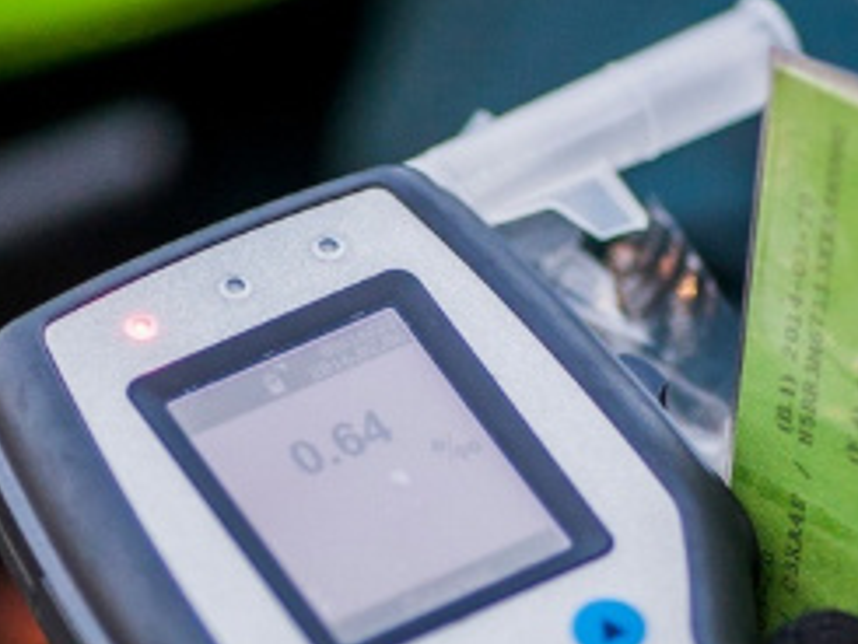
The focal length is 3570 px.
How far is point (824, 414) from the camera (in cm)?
48.0
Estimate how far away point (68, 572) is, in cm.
48.6
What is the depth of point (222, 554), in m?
0.485
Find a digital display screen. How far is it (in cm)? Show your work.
Pixel: (376, 477)
Edges: (141, 397), (586, 554)
Apparent size = sqrt((586 - 141)^2 + (554 - 397)^2) = 472 px
Physical size: about 6.6 cm
Distance from the camera = focal length * physical size / apparent size = 3570 * 6.6 / 472 = 49.9 cm
